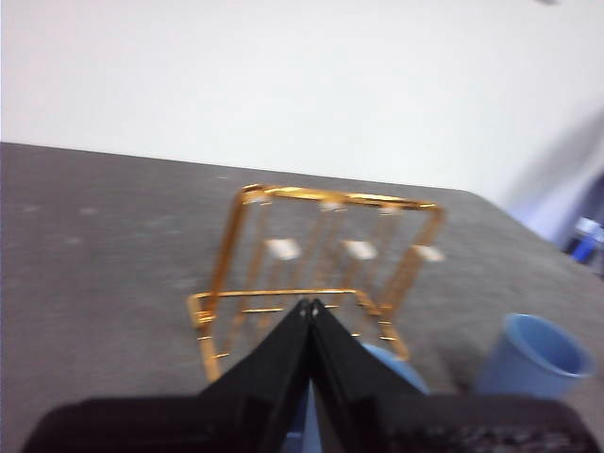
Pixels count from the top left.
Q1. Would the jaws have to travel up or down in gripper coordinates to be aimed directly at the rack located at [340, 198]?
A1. Down

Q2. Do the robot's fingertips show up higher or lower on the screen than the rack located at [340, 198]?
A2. Lower

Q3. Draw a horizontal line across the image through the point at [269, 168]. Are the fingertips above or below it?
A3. Below

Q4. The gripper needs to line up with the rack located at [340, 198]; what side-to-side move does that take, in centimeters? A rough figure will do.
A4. Right by 3 cm

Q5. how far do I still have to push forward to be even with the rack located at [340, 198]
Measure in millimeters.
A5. Roughly 255 mm

